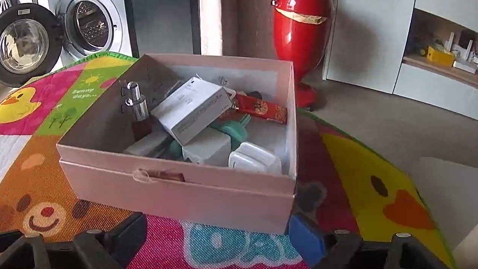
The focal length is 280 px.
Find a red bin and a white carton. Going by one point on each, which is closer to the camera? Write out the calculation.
Red bin: at (300, 34), depth ≈ 105.2 cm
White carton: at (193, 113), depth ≈ 27.0 cm
Depths: 27.0 < 105.2
Closer: white carton
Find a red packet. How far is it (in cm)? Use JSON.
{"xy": [261, 110], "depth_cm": 32.2}
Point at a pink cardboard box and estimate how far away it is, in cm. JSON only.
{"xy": [183, 189], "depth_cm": 20.5}
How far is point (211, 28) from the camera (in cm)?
115.8
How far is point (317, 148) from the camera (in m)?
0.30
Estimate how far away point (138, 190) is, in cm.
21.9
